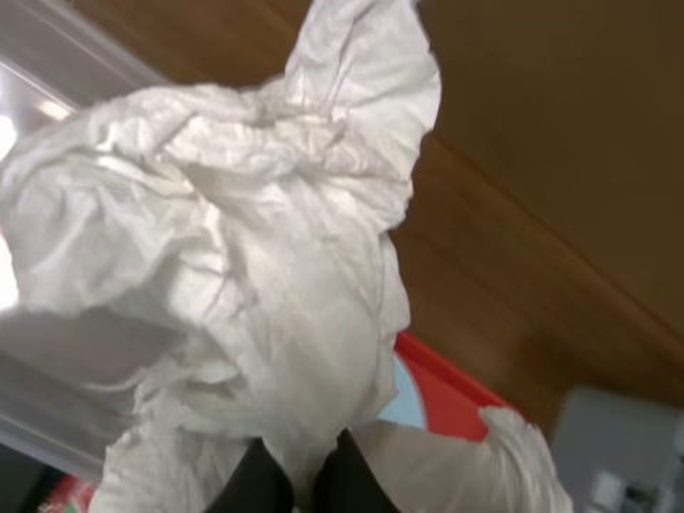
- Find the distance between the spot at pixel (181, 46) and the camera.
- 14.1 in from the camera.
- I want to know how far the spot at pixel (506, 137) is from the camera.
- Roughly 15.6 in from the viewpoint.
- Camera distance of the spot at pixel (637, 244)?
- Somewhere near 17.6 in.
- What's the distance from my viewpoint to the spot at pixel (328, 416)?
- The depth is 3.3 in.
- Where along the depth axis is the spot at pixel (537, 185), counting from the camera?
- Estimated at 17.2 in.
- Estimate the camera's range to the spot at pixel (677, 217).
- Depth: 15.6 in.
- What is the depth value of the spot at pixel (586, 406)?
- I'd estimate 16.4 in.
